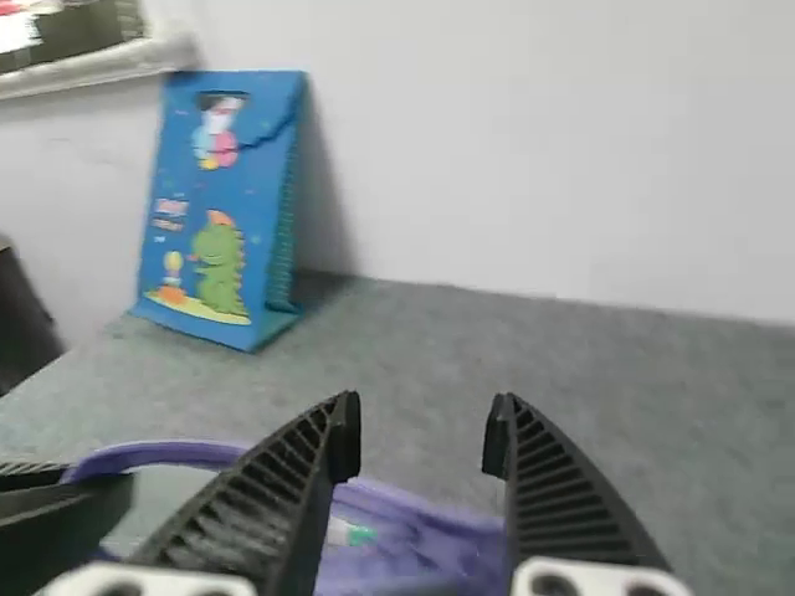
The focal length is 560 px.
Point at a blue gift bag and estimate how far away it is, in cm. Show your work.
Position in the image: (225, 205)
Endpoints: (213, 340), (225, 71)
Apparent size = √((225 − 213)² + (340 − 71)²) = 269 px
Actual size ≈ 27.3 cm
Depth = focal length × actual size / apparent size = 560 × 27.3 / 269 = 56.8 cm
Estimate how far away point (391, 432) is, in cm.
41.2
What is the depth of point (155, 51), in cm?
57.9
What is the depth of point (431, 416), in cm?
41.8
